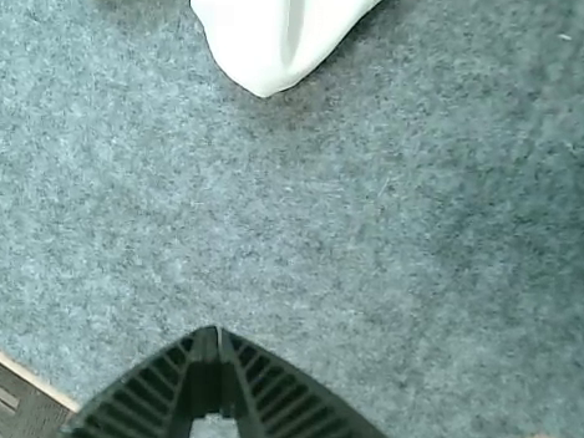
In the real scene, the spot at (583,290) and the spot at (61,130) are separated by 23 cm, point to point.
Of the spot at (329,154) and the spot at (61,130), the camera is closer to the spot at (329,154).
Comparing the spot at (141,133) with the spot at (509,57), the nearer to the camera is the spot at (509,57).
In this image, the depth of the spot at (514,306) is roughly 21 cm.
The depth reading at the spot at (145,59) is 25 cm.
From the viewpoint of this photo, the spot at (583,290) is 20 cm away.
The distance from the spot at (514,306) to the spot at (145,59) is 18 cm.
